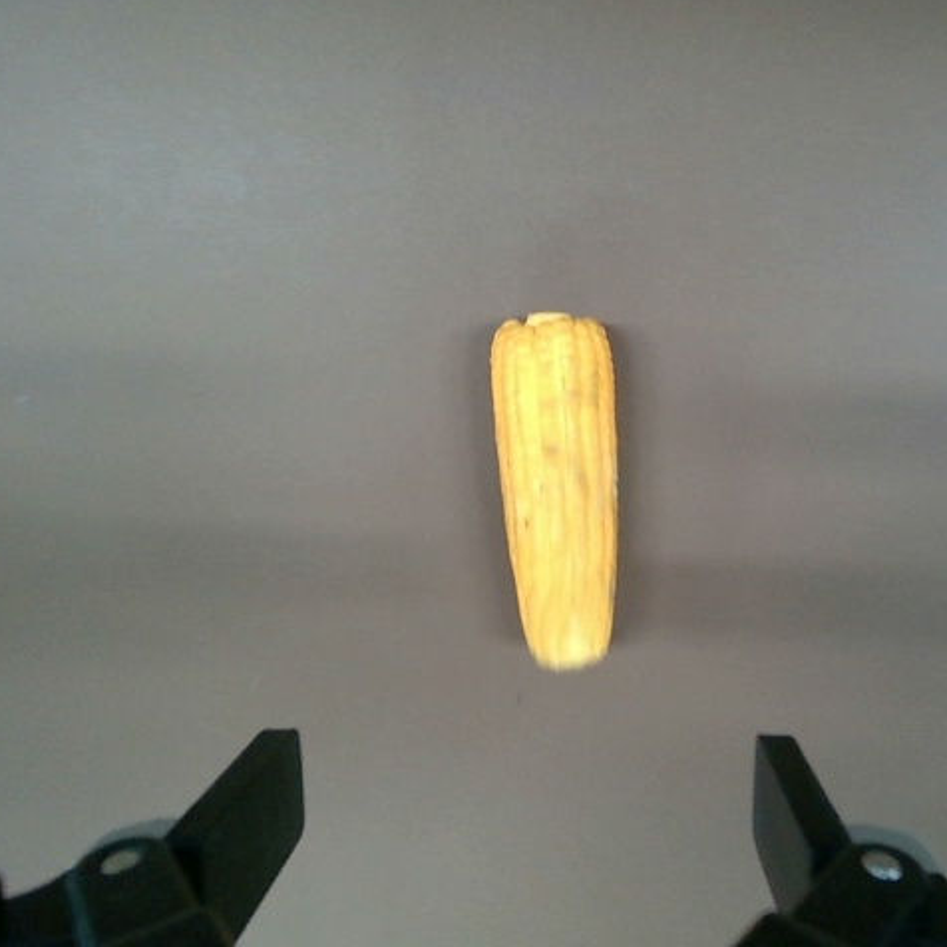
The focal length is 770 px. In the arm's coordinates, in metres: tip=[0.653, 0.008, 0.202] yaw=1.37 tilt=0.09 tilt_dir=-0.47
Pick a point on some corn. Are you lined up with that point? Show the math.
Corn: pixel (560, 490)
Where the gripper would land: (565, 538)
Error right in the picture: about -0.002 m
Error up in the picture: about 0.020 m
Picture right, in the arm's axes = (cos(yaw), sin(yaw)) = (cos(1.37), sin(1.37)) = (0.199, 0.980)
Picture up, in the arm's axes = (-sin(yaw), cos(yaw)) = (-0.980, 0.199)
Move = error right * picture right + error up * picture up = -0.002 * (0.199, 0.980) + 0.020 * (-0.980, 0.199) = (-0.020, 0.002) m
Goal = tip + move = (0.653, 0.008) + (-0.020, 0.002) = (0.633, 0.010) m
Distance to move = sqrt((-0.020)^2 + 0.002^2) = 0.02010 m
Lined up (within 0.02 m)? 0.02010 >= 0.02, so no
